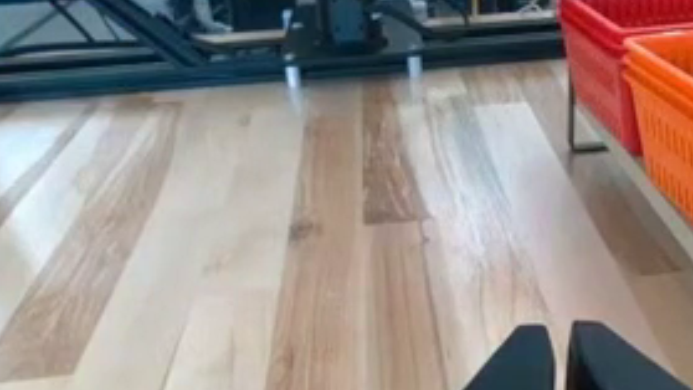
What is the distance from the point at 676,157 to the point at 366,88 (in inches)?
16.79

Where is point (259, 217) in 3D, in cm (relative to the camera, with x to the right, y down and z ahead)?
(-5.3, 1.5, 53.2)

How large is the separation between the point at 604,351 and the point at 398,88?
674mm

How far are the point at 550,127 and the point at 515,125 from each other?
2.9cm

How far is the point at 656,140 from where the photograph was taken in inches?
15.05

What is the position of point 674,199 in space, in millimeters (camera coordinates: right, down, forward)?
(167, 2, 387)

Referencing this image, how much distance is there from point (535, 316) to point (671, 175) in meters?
0.098

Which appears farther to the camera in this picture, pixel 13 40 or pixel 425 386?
pixel 13 40

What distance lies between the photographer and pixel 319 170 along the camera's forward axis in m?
0.594

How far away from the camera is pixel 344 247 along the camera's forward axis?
0.485m

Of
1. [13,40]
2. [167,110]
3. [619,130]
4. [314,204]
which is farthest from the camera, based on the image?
[13,40]

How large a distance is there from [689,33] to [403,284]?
0.655 ft

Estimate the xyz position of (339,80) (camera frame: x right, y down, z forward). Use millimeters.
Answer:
(-3, -109, 782)

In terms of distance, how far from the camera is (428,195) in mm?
537

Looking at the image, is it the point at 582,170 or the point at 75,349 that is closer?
the point at 75,349

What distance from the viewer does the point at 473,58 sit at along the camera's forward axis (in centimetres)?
80.2

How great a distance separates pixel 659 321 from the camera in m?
0.375

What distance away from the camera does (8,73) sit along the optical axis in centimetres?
84.8

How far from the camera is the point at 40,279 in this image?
0.487 meters

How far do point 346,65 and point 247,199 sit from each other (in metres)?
0.269

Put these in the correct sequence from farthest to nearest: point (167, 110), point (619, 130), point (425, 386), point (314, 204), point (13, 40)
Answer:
1. point (13, 40)
2. point (167, 110)
3. point (314, 204)
4. point (619, 130)
5. point (425, 386)

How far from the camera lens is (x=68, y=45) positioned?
2.922ft
